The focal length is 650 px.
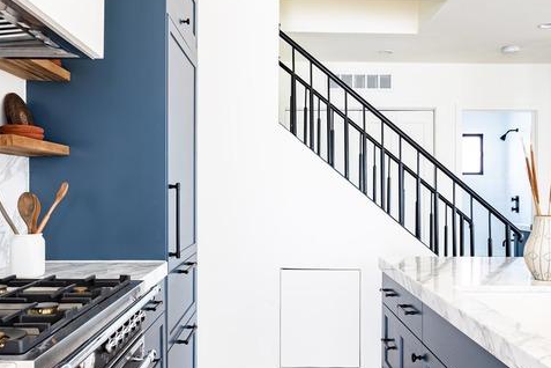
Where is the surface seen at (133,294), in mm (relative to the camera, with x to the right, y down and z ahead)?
(-465, 360, 2135)

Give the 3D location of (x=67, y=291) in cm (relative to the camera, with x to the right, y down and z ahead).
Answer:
(-62, 32, 196)

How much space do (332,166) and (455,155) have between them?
2573 millimetres

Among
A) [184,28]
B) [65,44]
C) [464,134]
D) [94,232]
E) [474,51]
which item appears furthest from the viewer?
[464,134]

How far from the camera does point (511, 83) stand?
6.32 meters

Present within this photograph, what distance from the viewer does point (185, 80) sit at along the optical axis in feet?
11.8

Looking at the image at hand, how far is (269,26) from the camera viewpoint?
13.5 ft

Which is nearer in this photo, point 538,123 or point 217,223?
point 217,223

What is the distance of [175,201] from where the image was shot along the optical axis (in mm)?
3257

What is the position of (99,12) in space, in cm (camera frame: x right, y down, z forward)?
(-61, -60, 223)

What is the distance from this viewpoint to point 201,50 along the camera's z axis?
4.09 metres

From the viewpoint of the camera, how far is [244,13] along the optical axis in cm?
411

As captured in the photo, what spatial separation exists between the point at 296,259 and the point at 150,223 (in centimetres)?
142

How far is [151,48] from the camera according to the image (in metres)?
2.97

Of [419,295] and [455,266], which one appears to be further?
[455,266]

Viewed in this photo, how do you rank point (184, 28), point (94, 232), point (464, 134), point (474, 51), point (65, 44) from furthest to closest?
point (464, 134) > point (474, 51) > point (184, 28) > point (94, 232) > point (65, 44)

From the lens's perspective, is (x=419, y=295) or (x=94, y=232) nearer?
(x=419, y=295)

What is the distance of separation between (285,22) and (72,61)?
8.24ft

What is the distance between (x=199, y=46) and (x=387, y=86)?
2779mm

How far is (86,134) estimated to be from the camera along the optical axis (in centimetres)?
299

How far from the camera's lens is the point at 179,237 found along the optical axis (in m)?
3.28

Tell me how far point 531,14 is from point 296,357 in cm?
289

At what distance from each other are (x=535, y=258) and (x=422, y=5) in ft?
10.3
